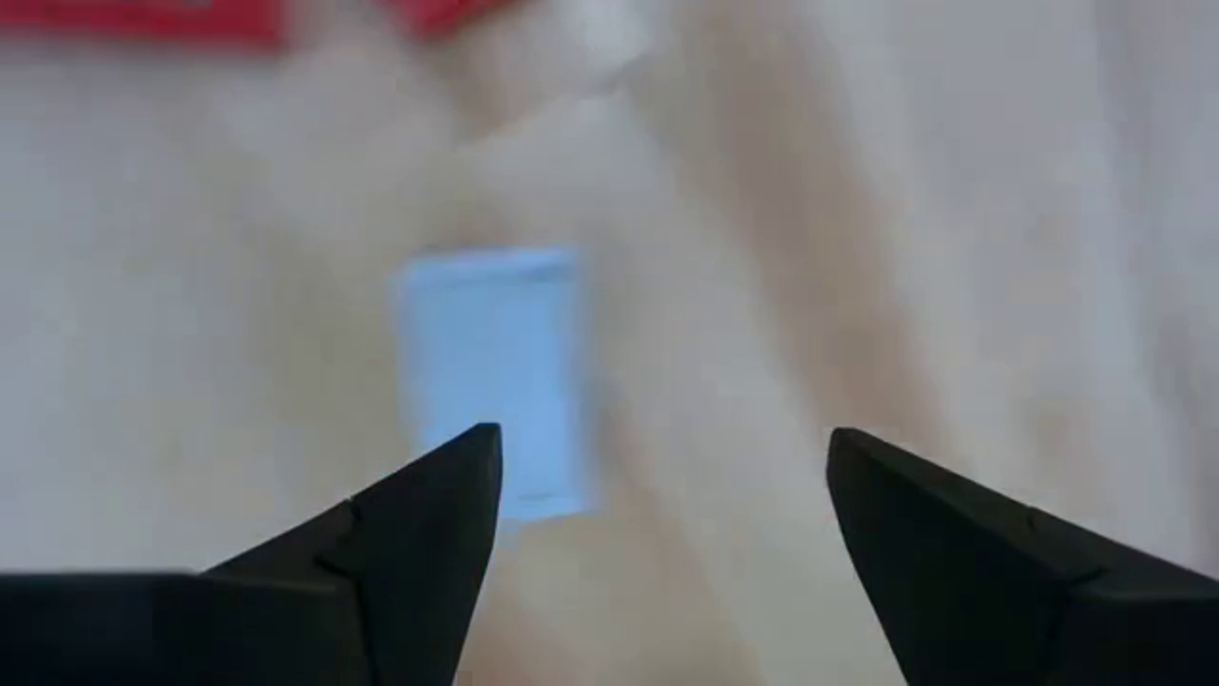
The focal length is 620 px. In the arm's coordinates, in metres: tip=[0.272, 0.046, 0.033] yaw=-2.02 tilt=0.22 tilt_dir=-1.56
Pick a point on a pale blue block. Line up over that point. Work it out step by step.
Pale blue block: at (499, 378)
Going straight down, the gripper lands at: (616, 375)
Error right in the image ≈ -0.029 m
Error up in the image ≈ 0.006 m
Image right, in the arm's axes = (cos(yaw), sin(yaw)) = (cos(-2.02), sin(-2.02)) = (-0.434, -0.901)
Image up, in the arm's axes = (-sin(yaw), cos(yaw)) = (0.901, -0.434)
Move = error right · image right + error up · image up = -0.029 · (-0.434, -0.901) + 0.006 · (0.901, -0.434) = (0.018, 0.024) m
New position = tip + move = (0.272, 0.046) + (0.018, 0.024) = (0.290, 0.070) m
Distance to move = √(0.018² + 0.024²) = 0.030 m
Lined up to begin with (within 0.02 m)? 0.030 ≥ 0.02, so no
